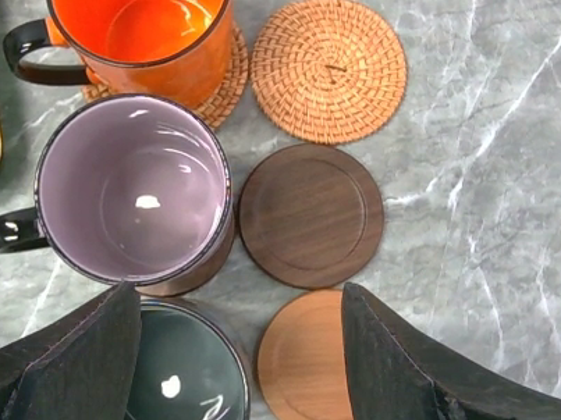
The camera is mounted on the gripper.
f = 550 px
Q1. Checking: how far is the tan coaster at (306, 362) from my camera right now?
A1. Maybe 32.5 cm.

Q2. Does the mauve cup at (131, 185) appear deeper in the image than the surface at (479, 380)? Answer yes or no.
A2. Yes

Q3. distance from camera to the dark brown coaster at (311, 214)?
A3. Depth: 33.8 cm.

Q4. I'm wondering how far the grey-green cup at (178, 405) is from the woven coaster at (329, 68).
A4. 22.5 cm

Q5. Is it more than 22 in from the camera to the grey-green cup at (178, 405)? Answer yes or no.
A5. No

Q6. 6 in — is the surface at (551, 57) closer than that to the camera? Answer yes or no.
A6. No

